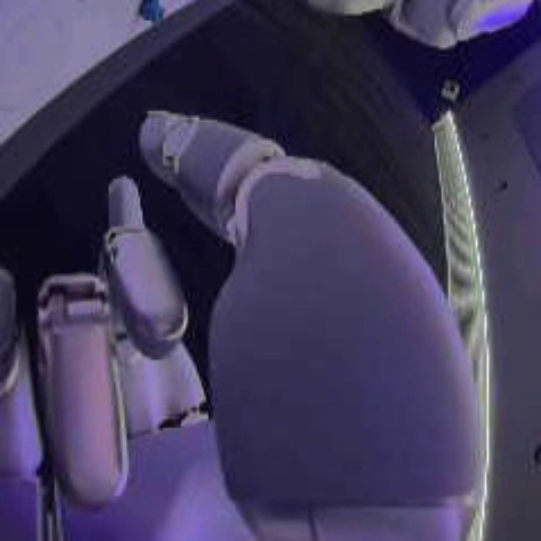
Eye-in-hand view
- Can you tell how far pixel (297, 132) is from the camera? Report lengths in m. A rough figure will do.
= 1.17
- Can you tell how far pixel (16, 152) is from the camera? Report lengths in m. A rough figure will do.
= 0.20
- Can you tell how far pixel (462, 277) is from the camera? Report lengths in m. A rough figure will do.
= 1.70
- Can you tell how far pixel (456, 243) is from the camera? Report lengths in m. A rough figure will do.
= 1.86
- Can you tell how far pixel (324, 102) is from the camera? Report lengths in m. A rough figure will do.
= 1.39
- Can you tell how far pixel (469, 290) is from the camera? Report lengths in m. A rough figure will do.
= 1.62
